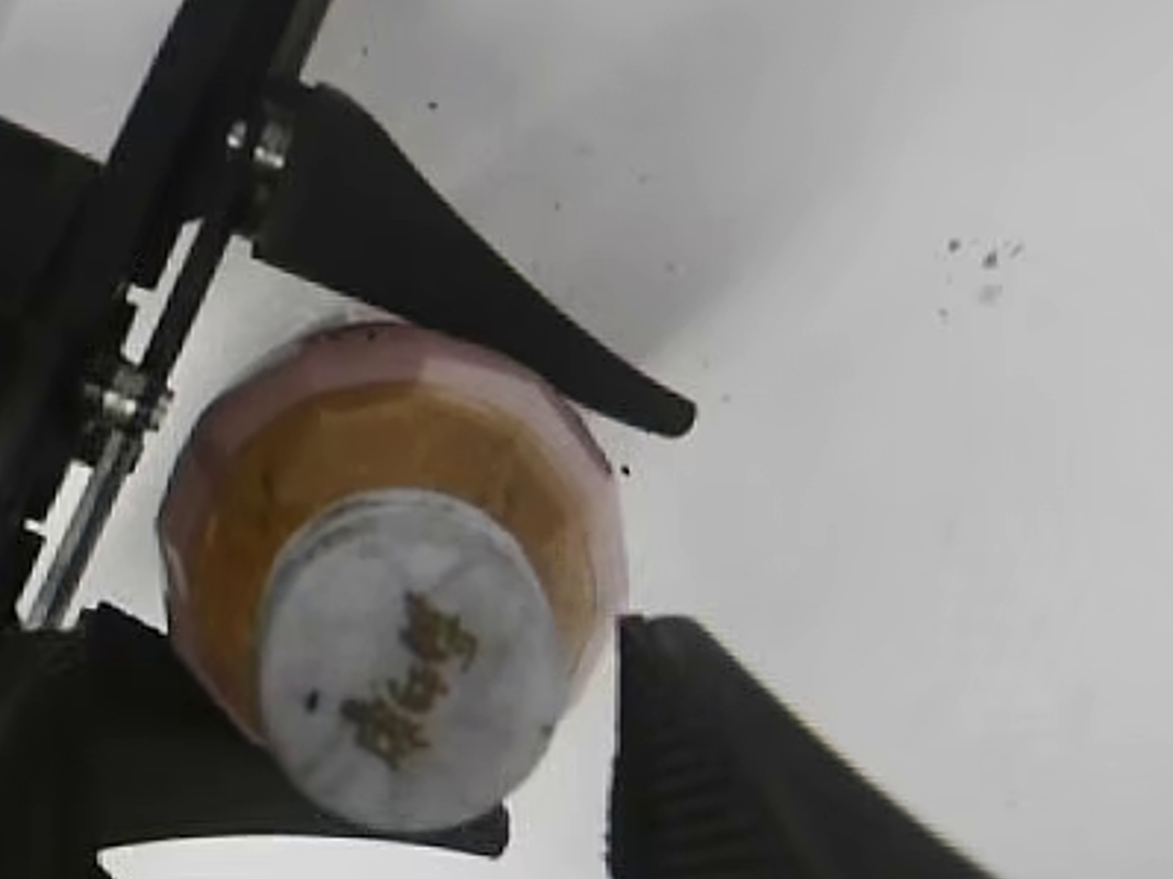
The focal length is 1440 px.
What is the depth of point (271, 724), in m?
0.13
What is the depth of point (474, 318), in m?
0.19
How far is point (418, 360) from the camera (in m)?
0.18
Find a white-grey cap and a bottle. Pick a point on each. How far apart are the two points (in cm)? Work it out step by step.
White-grey cap: pixel (410, 648), depth ≈ 13.0 cm
Bottle: pixel (389, 521), depth ≈ 13.4 cm
Difference in the image plane ≈ 1.1 cm
Depth difference = 13.4 - 13.0 = 0.4 cm
Straight-line distance = sqrt(difference in the image plane^2 + depth difference^2) = sqrt(1.1^2 + 0.4^2) = 1.2 cm
